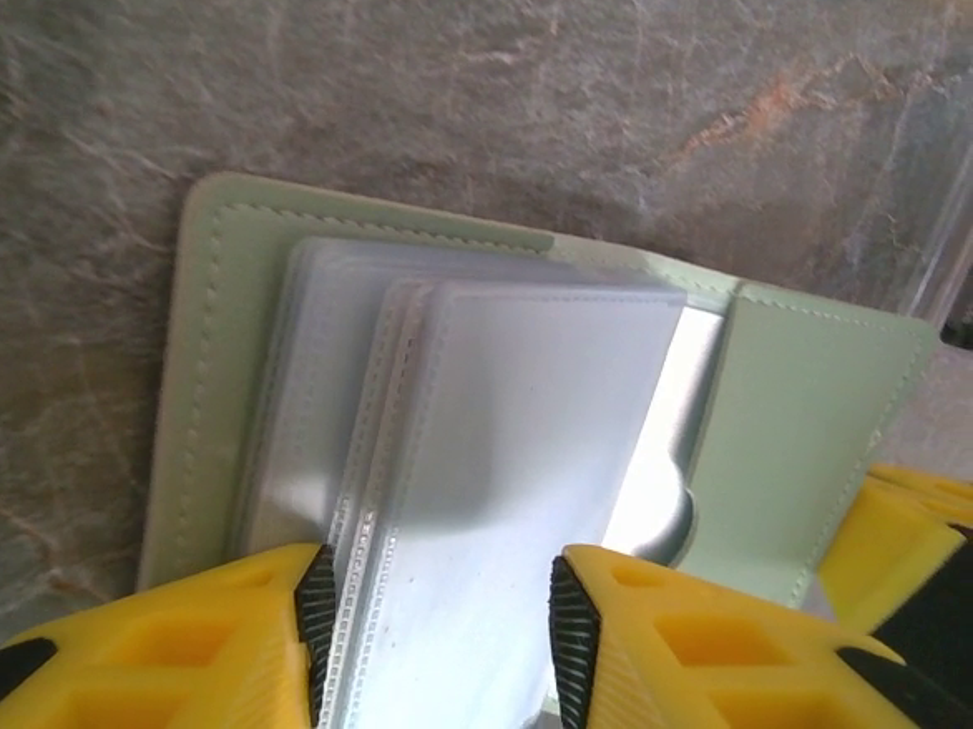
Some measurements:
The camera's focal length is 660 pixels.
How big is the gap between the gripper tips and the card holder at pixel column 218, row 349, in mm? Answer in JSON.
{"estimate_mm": 45}

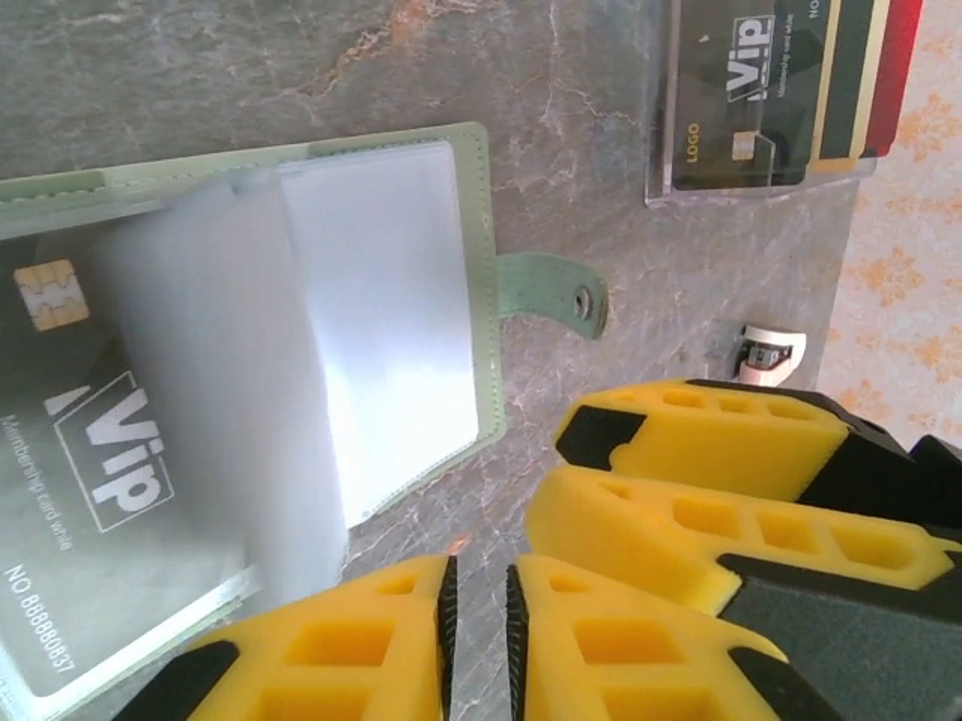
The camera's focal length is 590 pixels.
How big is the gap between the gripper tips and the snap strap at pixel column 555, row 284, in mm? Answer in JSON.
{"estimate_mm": 111}

